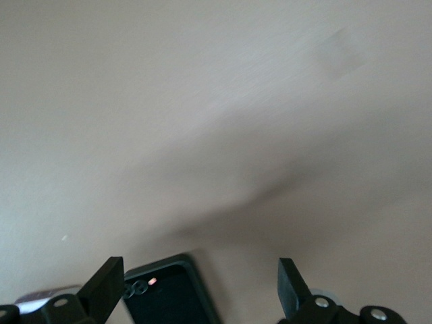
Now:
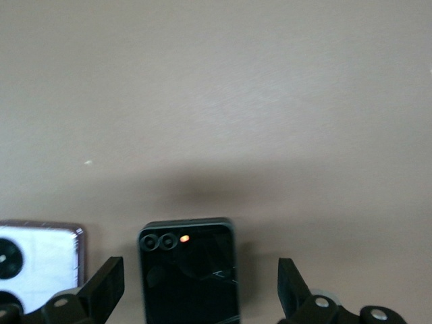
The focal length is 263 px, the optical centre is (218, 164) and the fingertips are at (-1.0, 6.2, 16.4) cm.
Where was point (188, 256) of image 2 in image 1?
[159, 294]
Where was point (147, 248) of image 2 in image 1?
[127, 295]
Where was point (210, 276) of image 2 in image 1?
[182, 305]
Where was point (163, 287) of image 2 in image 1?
[149, 321]
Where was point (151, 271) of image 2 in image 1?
[136, 311]
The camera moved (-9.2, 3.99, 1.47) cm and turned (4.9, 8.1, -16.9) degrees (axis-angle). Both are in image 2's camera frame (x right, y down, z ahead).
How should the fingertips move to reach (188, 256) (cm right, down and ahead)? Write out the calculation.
Match in image 1: (159, 294)
Lens distortion: small
With the camera's turn undone = (159, 294) rotated by (-4.9, -8.1, 16.9) degrees = (72, 300)
Disparity in x = 72 − 188 = -116 px
Pixels from centre = 72 − 218 = -146 px
Depth = (focal length × move right − pixels from centre × move ahead) / disparity = (263 × (-9.2) − (-146) × 1.47) / (-116) = (-2419.6 − (-214.62)) / (-116) = -2204.98 / (-116) = 19.0 cm
Right of the camera = (x − centre x) × depth / focal length = (188 − 218) × 19.0 / 263 = -2.2 cm
Down from the camera = (y − centre y) × depth / focal length = (256 − 164) × 19.0 / 263 = 6.6 cm
From the fingertips = (right, down, depth) − fingertips = (-2.2, 6.6, 19.0) − (-1.0, 6.2, 16.4) = (-1.2, 0.4, 2.6) cm
Between the fingers? no
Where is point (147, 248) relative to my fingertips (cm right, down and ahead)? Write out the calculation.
Match in image 1: (127, 295)
Lens distortion: small
With the camera's turn undone = (127, 295) rotated by (-4.9, -8.1, 16.9) degrees = (35, 293)
Disparity in x = 35 − 147 = -112 px
Pixels from centre = 35 − 218 = -183 px
Depth = (focal length × move right − pixels from centre × move ahead) / disparity = (263 × (-9.2) − (-183) × 1.47) / (-112) = (-2419.6 − (-269.01)) / (-112) = -2150.59 / (-112) = 19.2 cm
Right of the camera = (x − centre x) × depth / focal length = (147 − 218) × 19.2 / 263 = -5.2 cm
Down from the camera = (y − centre y) × depth / focal length = (248 − 164) × 19.2 / 263 = 6.1 cm
From the fingertips = (right, down, depth) − fingertips = (-5.2, 6.1, 19.2) − (-1.0, 6.2, 16.4) = (-4.2, -0.1, 2.8) cm
Between the fingers? no
